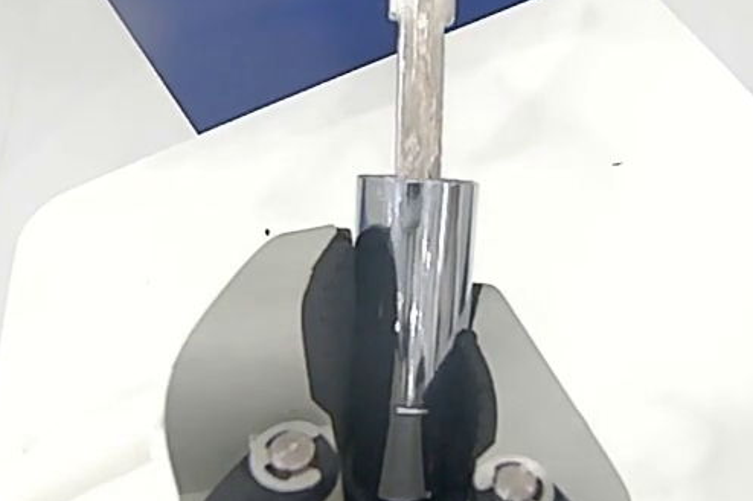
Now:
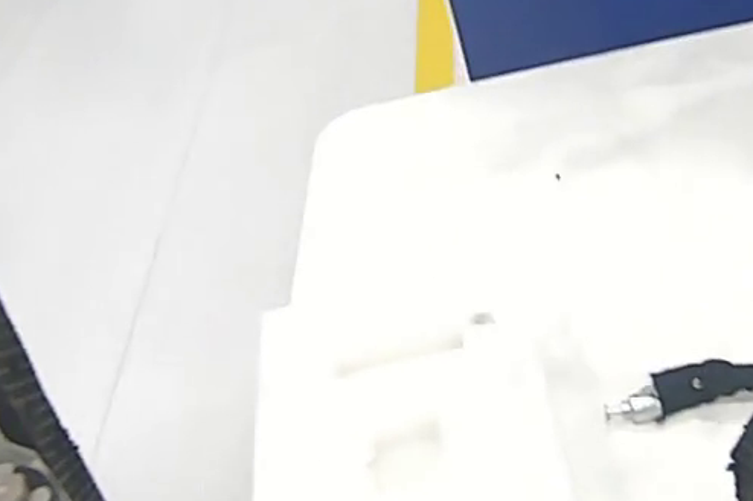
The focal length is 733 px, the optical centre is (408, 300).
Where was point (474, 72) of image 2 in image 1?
[198, 124]
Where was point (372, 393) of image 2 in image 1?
out of view
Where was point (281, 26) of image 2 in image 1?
[68, 106]
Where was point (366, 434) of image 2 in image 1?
out of view
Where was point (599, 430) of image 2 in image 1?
out of view
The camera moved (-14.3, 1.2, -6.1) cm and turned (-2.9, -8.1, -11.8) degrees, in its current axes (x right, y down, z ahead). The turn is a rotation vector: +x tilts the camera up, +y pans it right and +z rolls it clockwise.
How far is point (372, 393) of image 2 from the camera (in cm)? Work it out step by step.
Match in image 1: out of view, so can't triangulate
Estimated depth ≈ 50.8 cm
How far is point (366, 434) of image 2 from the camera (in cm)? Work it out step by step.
Match in image 1: out of view, so can't triangulate
Estimated depth ≈ 48.8 cm
